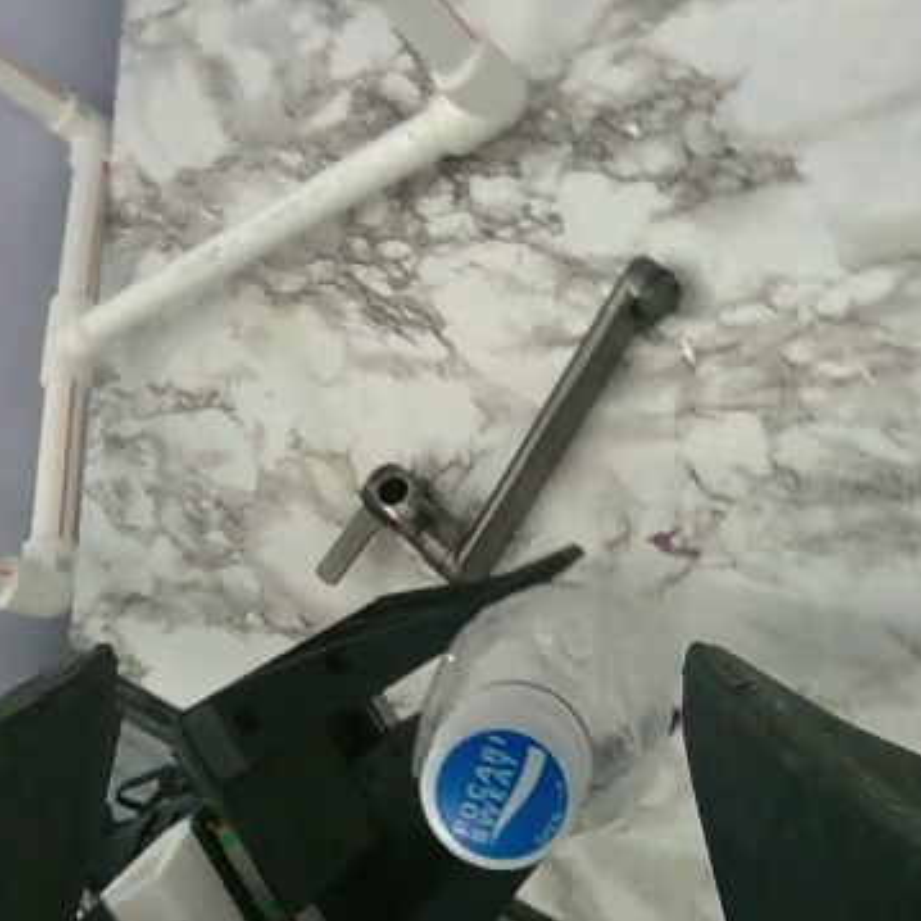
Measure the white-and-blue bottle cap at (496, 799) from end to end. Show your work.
Actual size ≈ 3.4 cm
Endpoints: (476, 862), (534, 687)
Size in pixels = √((534 − 476)² + (862 − 687)²) = 184 px
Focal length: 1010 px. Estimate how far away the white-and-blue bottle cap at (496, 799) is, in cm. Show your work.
Distance from the camera = focal length × actual size / size in pixels = 1010 × 3.4 / 184 = 18.7 cm
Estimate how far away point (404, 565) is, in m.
0.586
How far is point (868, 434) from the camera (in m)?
0.415
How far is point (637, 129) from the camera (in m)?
0.478
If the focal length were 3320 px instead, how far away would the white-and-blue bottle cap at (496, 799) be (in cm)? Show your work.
Distance from the camera = focal length × actual size / size in pixels = 3320 × 3.4 / 184 = 61.3 cm
